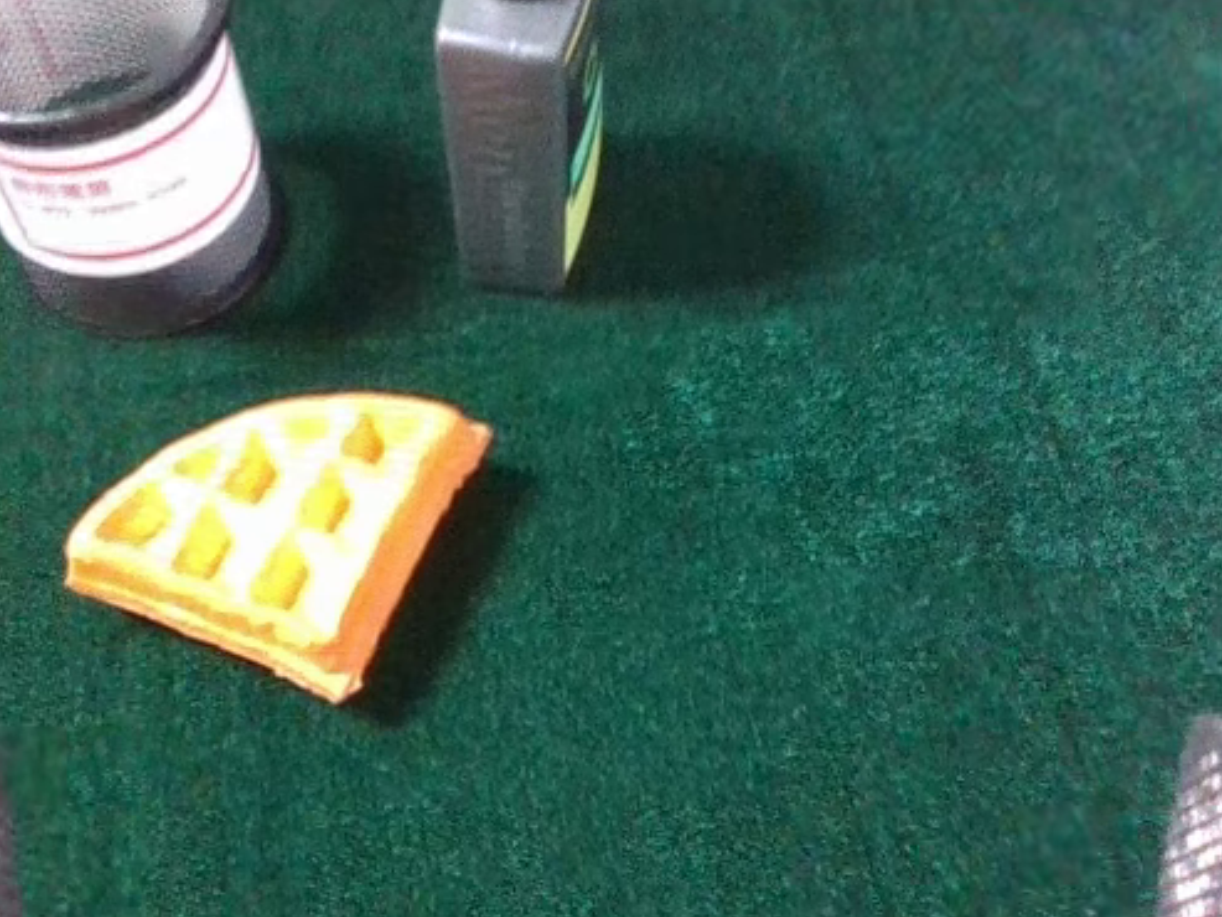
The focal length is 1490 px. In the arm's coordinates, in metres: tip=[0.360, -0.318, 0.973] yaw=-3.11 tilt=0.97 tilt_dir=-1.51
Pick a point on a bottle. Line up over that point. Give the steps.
Bottle: pixel (521, 115)
Going straight down, the gripper lands: below the picture
Offset right in the picture ~ -0.015 m
Offset up in the picture ~ 0.255 m
Picture right, in the arm's axes = (cos(yaw), sin(yaw)) = (cos(-3.11), sin(-3.11)) = (-1.000, -0.032)
Picture up, in the arm's axes = (-sin(yaw), cos(yaw)) = (0.032, -1.000)
Move = offset right * picture right + offset up * picture up = -0.015 * (-1.000, -0.032) + 0.255 * (0.032, -1.000) = (0.023, -0.255) m
Goal = tip + move = (0.360, -0.318) + (0.023, -0.255) = (0.383, -0.573) m
Distance to move = sqrt(0.023**2 + (-0.255)**2) = 0.256 m
Lined up to begin with (within 0.02 m)? 0.256 >= 0.02, so no
